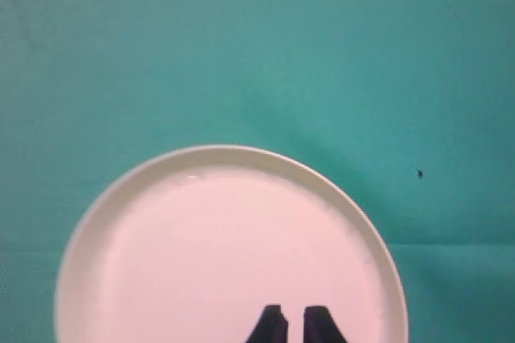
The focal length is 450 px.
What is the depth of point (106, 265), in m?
0.26
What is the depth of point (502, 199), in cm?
24.6
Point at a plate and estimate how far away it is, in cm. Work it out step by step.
Location: (208, 234)
Edge pixels: (56, 292), (402, 292)
Apparent size = 402 - 56 = 346 px
Real size ≈ 19.1 cm
Depth = focal length × real size / apparent size = 450 × 19.1 / 346 = 24.8 cm
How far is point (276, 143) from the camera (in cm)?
25.6
